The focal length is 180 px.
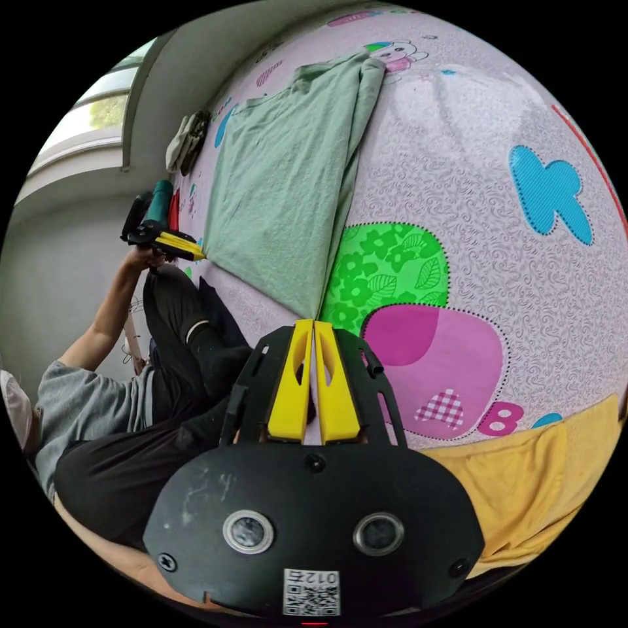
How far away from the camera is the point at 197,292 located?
1.610ft

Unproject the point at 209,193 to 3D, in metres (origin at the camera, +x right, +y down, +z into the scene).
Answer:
(-0.307, -0.363, 0.402)

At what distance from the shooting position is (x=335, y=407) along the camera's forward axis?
0.219 ft

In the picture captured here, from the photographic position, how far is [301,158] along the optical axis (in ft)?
0.556

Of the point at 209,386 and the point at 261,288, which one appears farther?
the point at 209,386

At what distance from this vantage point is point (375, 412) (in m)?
0.064

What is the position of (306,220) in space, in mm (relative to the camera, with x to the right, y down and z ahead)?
(-10, -109, 186)

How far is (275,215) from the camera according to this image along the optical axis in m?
0.216

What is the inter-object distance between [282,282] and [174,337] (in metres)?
0.418

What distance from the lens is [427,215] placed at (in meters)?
0.122

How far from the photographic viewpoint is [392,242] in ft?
0.485

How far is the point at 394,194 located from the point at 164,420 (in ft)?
1.939

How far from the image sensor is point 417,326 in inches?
5.83

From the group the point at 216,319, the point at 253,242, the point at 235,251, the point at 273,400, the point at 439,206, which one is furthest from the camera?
the point at 216,319

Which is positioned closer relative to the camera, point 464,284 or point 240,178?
point 464,284

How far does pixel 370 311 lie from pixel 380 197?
0.365 feet

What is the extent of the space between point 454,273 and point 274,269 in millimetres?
205

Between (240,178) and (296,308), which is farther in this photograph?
(240,178)

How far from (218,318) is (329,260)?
33.2cm

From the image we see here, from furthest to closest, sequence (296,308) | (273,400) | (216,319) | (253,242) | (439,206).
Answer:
(216,319) → (253,242) → (296,308) → (439,206) → (273,400)

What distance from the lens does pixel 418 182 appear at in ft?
0.386

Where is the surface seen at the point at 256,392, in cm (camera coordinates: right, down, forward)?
(-2.5, 3.0, 7.0)

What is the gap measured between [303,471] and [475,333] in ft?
0.508
